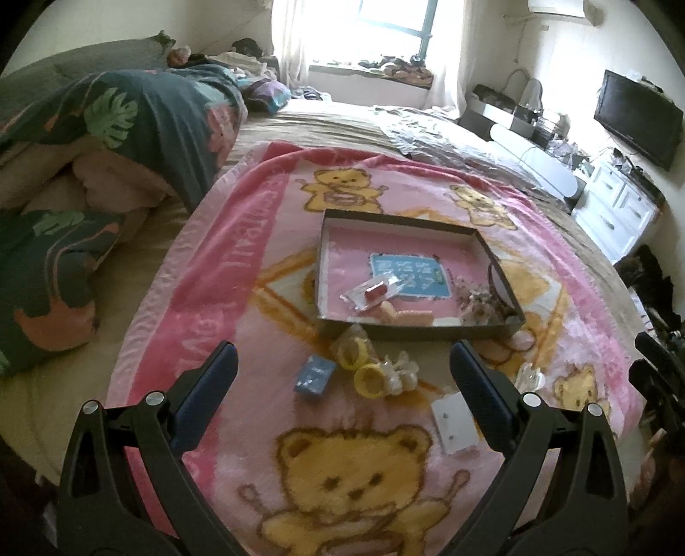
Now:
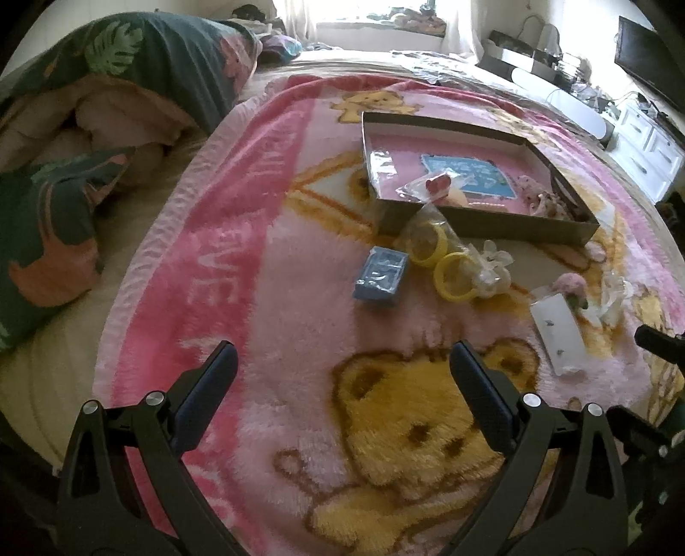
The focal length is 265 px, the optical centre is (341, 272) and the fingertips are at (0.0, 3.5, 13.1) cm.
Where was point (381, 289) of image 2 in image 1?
[311, 390]
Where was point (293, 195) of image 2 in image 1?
[258, 293]
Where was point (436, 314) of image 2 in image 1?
[353, 404]
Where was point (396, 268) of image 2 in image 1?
[325, 374]
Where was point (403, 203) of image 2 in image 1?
[337, 322]
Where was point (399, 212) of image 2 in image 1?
[335, 326]
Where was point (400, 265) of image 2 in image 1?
[328, 372]
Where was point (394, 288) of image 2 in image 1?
[322, 390]
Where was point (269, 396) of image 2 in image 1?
[235, 450]
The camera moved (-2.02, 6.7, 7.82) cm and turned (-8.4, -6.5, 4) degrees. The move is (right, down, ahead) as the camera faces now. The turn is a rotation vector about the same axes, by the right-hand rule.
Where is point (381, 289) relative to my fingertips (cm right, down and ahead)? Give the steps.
Match in image 1: (311, 390)
Lens distortion: too large to triangulate
Estimated depth: about 17.2 cm
Right of the camera = (x - centre x) * depth / focal length = (381 - 341) * 17.2 / 265 = 2.6 cm
Down from the camera = (y - centre y) * depth / focal length = (289 - 272) * 17.2 / 265 = 1.1 cm
From the fingertips = (right, down, depth) - fingertips = (2.6, 1.1, 17.2) - (0.0, 3.5, 13.1) = (2.6, -2.4, 4.1) cm
Between the fingers? no
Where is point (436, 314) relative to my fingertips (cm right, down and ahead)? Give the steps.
Match in image 1: (353, 404)
Lens distortion: small
Without the rotation = (353, 404) rotated by (8.4, 6.5, -4) degrees = (389, 358)
Parallax in x = 389 - 436 = -47 px
Pixels from centre = 389 - 341 = 48 px
Depth = (focal length * move right - pixels from centre * move ahead) / parallax = (265 * (-2.02) - 48 * 7.82) / (-47) = (-535.3 - 375.36) / (-47) = -910.66 / (-47) = 19.4 cm
Right of the camera: about 7.3 cm
Down from the camera: about 3.2 cm
From the fingertips = (right, down, depth) - fingertips = (7.3, 3.2, 19.4) - (0.0, 3.5, 13.1) = (7.3, -0.3, 6.3) cm
Between the fingers? no
